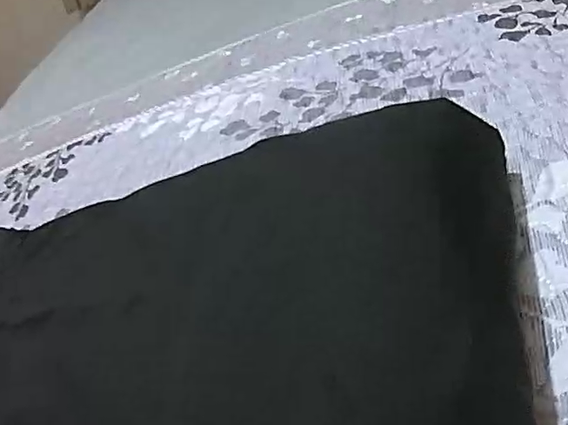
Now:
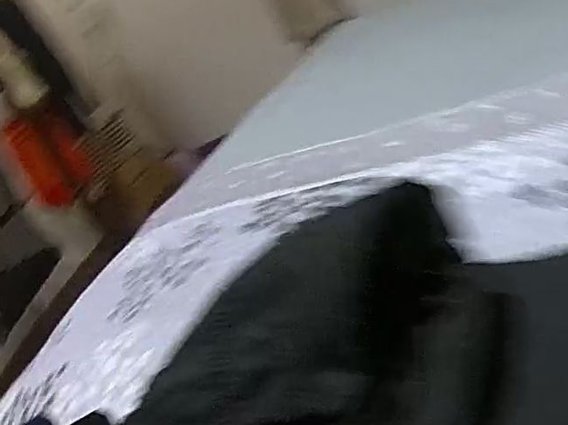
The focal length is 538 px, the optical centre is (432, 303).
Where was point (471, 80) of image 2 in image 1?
[216, 30]
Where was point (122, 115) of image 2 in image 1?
out of view
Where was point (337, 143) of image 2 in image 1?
[83, 106]
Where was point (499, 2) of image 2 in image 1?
out of view
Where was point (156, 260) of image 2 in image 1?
out of view
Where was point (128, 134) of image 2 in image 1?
out of view
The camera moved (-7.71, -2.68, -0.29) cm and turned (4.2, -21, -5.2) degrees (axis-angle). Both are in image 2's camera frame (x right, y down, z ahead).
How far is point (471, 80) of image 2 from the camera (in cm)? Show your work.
Same point in image 1: (216, 30)
Lens distortion: too large to triangulate
Depth by eye ≈ 76.9 cm
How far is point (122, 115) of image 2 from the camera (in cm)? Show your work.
Same point in image 1: out of view, so can't triangulate
Depth by eye ≈ 218.0 cm
